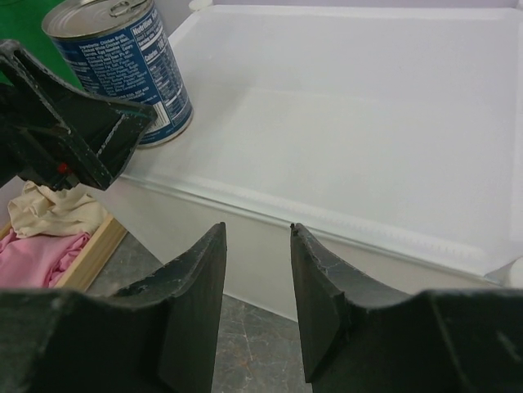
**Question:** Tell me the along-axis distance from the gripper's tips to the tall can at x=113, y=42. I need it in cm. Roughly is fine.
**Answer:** 15

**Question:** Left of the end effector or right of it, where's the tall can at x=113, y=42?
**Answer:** left

